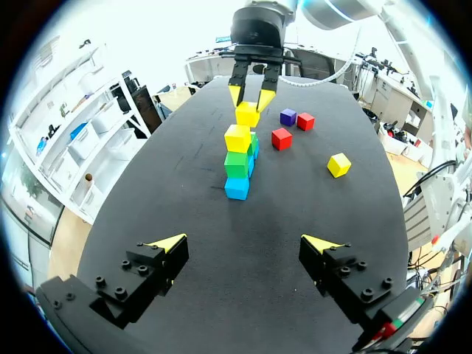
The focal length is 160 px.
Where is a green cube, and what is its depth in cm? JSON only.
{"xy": [237, 161], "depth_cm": 21.9}
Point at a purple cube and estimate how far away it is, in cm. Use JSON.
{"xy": [287, 114], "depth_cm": 33.5}
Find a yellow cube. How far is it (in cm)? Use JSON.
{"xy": [338, 165], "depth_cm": 23.5}
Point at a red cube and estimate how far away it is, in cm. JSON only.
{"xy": [281, 136], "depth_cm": 29.0}
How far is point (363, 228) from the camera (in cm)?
18.8
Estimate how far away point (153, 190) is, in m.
0.287
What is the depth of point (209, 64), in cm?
257.0
